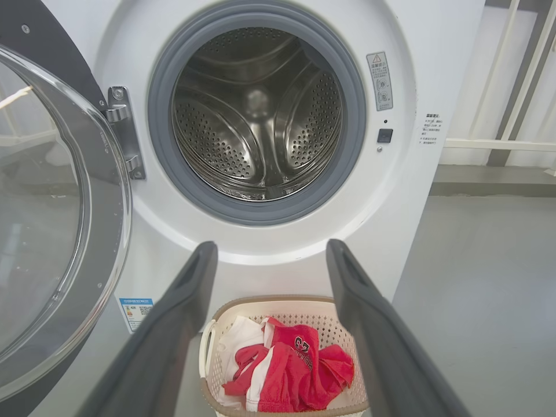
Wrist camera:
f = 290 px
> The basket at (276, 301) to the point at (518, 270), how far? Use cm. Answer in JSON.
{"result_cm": 76.1}
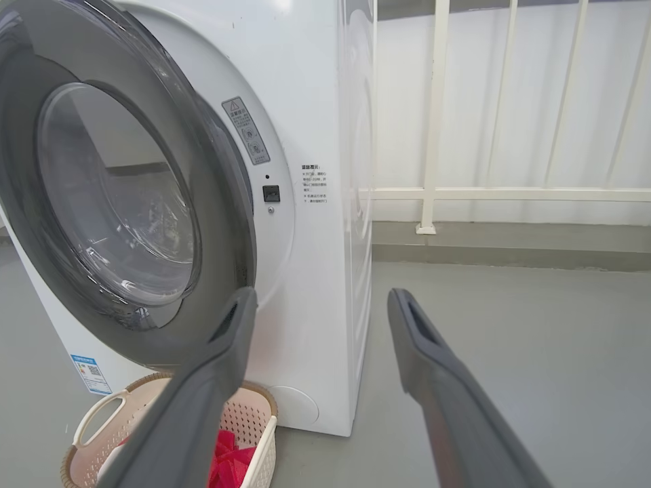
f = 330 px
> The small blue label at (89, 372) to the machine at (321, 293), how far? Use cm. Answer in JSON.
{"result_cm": 53.9}
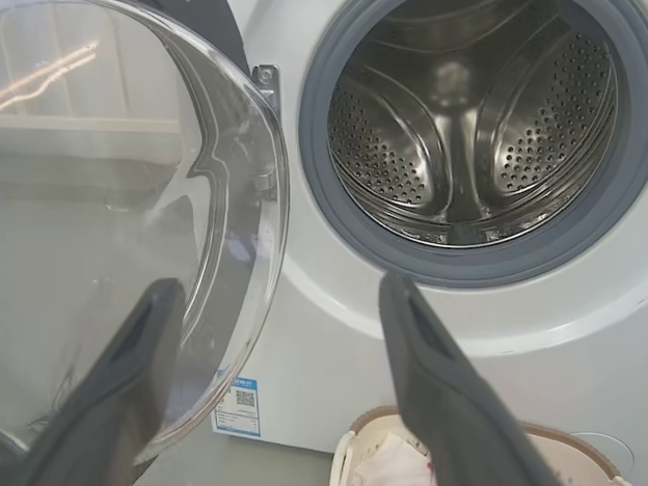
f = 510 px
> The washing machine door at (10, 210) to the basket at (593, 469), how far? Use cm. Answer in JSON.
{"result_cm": 58.2}
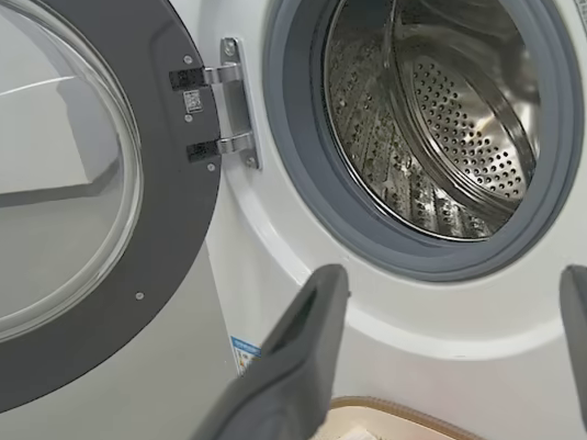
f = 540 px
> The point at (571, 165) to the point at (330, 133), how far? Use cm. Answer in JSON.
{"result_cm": 27.7}
